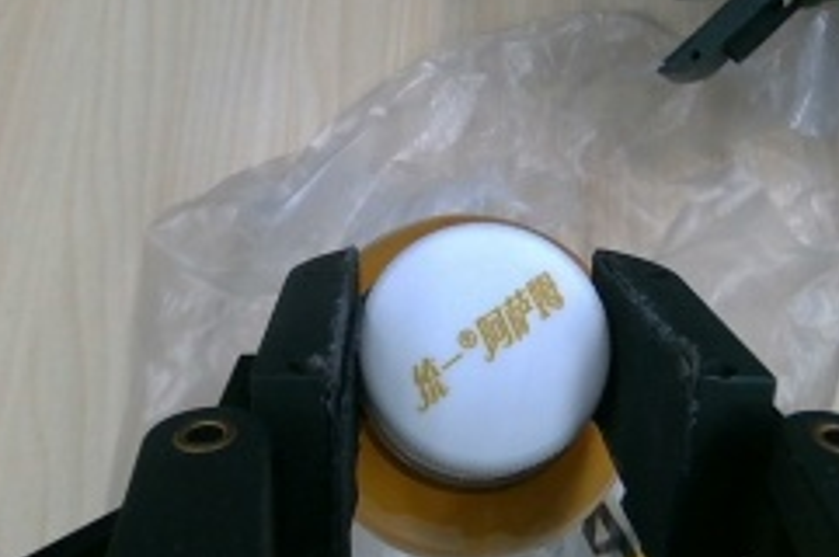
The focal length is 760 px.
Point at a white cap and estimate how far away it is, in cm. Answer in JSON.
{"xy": [485, 342], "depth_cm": 8.6}
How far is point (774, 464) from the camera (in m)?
0.07
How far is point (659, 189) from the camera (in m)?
0.33
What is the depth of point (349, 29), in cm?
36.8
